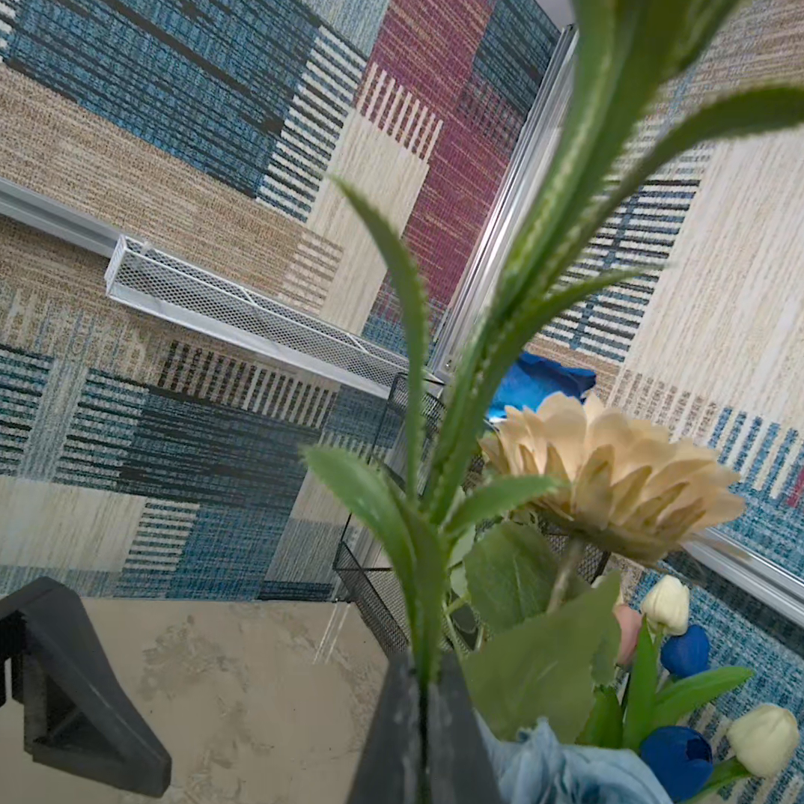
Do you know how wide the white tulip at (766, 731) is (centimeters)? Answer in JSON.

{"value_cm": 4.3}

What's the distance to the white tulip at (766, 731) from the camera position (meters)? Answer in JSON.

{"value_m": 0.333}

